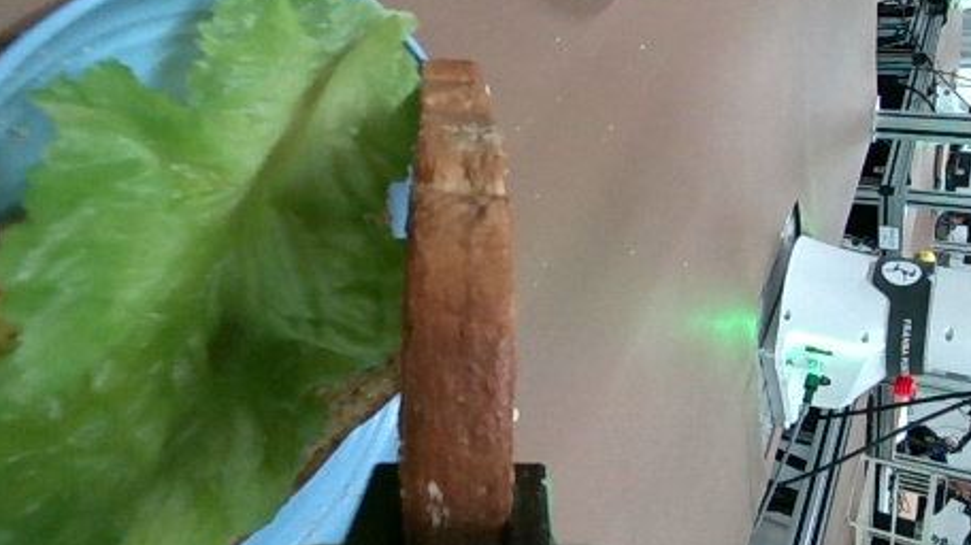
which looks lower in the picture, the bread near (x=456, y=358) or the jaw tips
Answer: the jaw tips
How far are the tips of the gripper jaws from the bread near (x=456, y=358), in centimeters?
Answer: 5.2 cm
